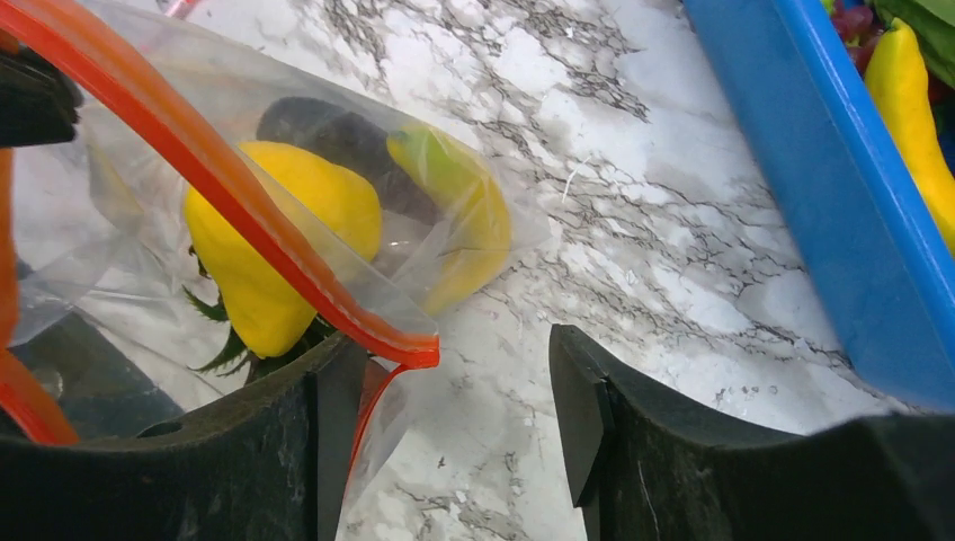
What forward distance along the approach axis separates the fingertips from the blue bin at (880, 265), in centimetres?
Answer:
8.2 cm from the fingertips.
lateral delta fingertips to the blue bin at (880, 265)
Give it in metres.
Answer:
My estimate is 0.219 m right.
